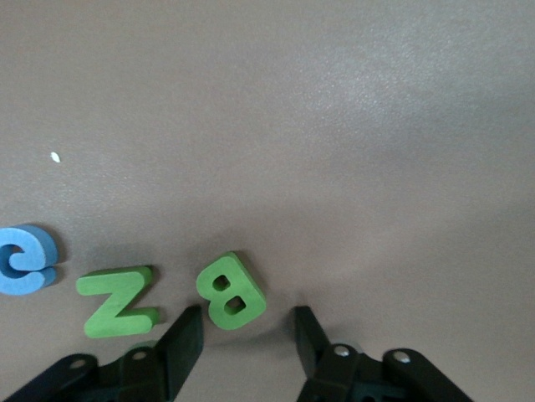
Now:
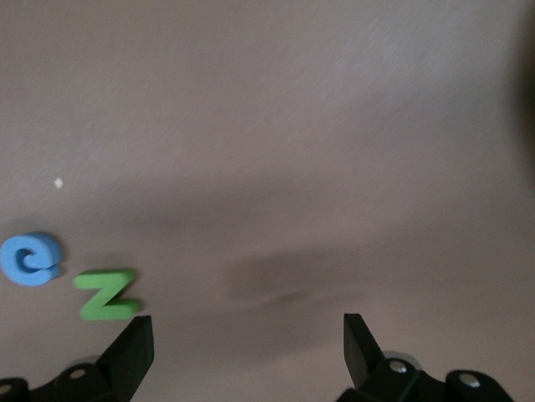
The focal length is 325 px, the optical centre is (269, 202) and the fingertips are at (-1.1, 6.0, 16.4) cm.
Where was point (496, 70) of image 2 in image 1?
out of view
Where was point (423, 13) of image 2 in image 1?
out of view
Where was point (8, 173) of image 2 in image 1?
out of view
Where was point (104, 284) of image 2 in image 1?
[116, 287]
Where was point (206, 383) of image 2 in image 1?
out of view
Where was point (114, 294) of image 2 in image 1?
[129, 300]
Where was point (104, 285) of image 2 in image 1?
[115, 288]
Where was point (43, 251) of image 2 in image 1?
[35, 248]
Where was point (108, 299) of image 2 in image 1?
[121, 307]
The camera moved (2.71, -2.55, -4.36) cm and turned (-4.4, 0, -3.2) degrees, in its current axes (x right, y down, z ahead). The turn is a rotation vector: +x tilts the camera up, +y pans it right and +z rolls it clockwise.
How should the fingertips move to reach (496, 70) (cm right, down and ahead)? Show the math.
Same point in image 1: out of view, so can't triangulate
Estimated depth ≈ 16.9 cm
Right of the camera ≈ 12.0 cm
Down from the camera ≈ -6.9 cm
From the fingertips = (right, down, depth) − fingertips = (12.0, -6.9, 16.9) − (-1.1, 6.0, 16.4) = (13.1, -12.9, 0.5) cm
Between the fingers? no
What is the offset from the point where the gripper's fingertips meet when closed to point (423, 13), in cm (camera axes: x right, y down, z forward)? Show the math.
Same point in image 1: out of view, so can't triangulate
Estimated depth ≈ 16.5 cm
Right of the camera = (x − centre x) × depth ÷ focal length = (423 − 269) × 16.5 ÷ 325 = 7.8 cm
Down from the camera = (y − centre y) × depth ÷ focal length = (13 − 202) × 16.5 ÷ 325 = -9.6 cm
From the fingertips = (right, down, depth) − fingertips = (7.8, -9.6, 16.5) − (-1.1, 6.0, 16.4) = (8.9, -15.6, 0.1) cm
Between the fingers? no
